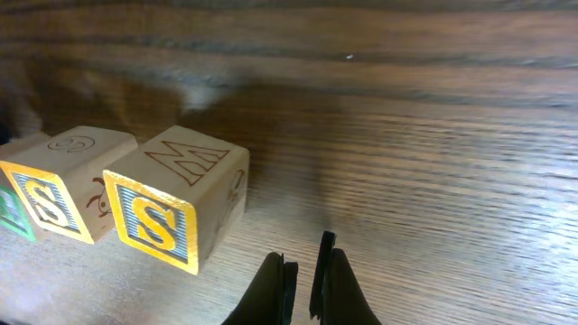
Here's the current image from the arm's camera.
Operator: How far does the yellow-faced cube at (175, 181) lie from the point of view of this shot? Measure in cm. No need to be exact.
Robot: The depth is 8 centimetres.
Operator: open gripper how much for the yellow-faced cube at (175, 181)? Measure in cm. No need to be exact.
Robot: That'd be about 4 centimetres.
